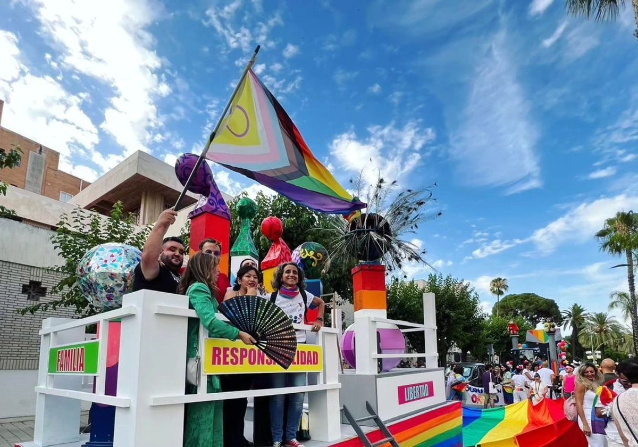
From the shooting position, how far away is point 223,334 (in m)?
2.97

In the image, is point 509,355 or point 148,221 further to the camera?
point 509,355

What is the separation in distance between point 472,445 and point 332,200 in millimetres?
5302

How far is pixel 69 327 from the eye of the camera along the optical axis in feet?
12.4

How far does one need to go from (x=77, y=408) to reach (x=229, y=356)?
1.90m

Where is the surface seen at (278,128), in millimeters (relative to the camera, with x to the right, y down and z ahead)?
(-482, -1139, 5582)

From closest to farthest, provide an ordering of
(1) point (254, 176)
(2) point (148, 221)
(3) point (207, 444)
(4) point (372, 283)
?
(3) point (207, 444)
(1) point (254, 176)
(4) point (372, 283)
(2) point (148, 221)

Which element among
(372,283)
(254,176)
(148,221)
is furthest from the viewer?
(148,221)

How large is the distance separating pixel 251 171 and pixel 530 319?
79.9m

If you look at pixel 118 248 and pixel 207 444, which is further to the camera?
pixel 118 248

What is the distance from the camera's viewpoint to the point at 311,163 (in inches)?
239

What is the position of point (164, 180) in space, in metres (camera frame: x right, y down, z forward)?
(-8.17, -2.29, 24.59)

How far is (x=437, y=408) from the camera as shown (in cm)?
625

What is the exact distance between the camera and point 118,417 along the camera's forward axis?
2691 mm

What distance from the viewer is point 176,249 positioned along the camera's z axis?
4.00 meters

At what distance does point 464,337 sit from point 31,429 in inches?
1020

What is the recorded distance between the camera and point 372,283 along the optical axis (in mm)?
7219

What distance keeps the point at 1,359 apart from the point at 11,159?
686 centimetres

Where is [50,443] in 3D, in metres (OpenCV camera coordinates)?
(-2.21, 1.81, 3.84)

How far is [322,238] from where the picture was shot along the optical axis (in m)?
16.8

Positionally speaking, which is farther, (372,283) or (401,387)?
(372,283)

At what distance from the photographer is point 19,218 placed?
19703 mm

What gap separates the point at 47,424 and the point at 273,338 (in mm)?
2189
